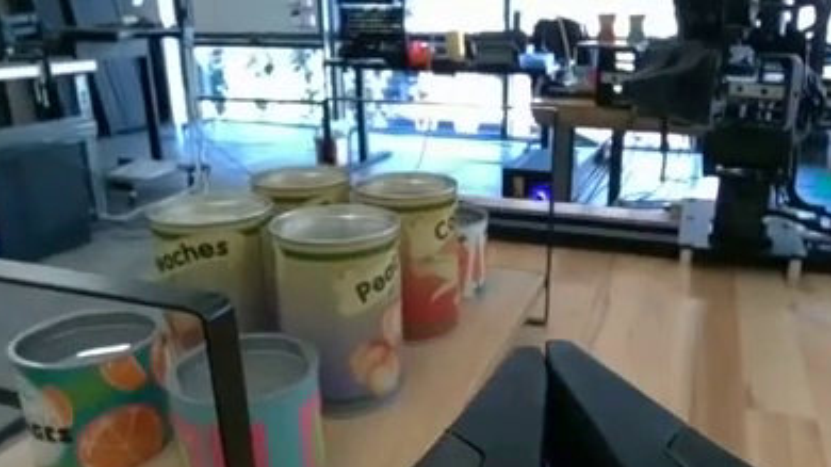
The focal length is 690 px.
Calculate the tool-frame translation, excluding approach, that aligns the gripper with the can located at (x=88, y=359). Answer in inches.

Shift 7.1 in left and 3.6 in down.

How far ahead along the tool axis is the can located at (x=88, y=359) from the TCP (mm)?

Around 169 mm forward.

